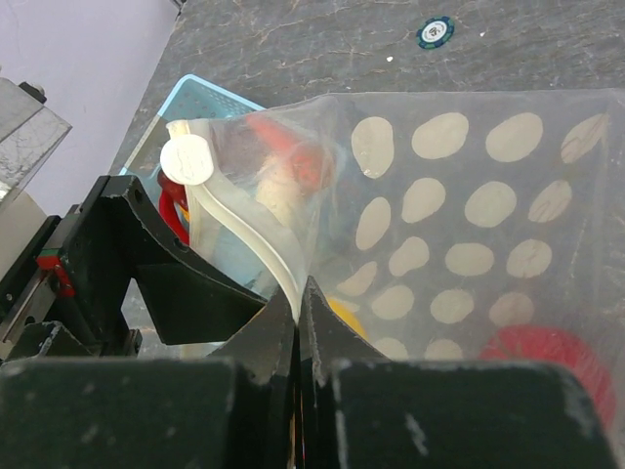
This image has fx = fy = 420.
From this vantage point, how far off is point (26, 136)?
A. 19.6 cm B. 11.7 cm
B

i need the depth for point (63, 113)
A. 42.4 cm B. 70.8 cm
B

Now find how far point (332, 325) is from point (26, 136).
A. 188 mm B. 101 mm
B

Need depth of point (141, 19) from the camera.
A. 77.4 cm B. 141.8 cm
A

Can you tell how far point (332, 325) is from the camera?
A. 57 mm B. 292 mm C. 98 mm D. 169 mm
C

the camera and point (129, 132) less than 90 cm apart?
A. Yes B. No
A

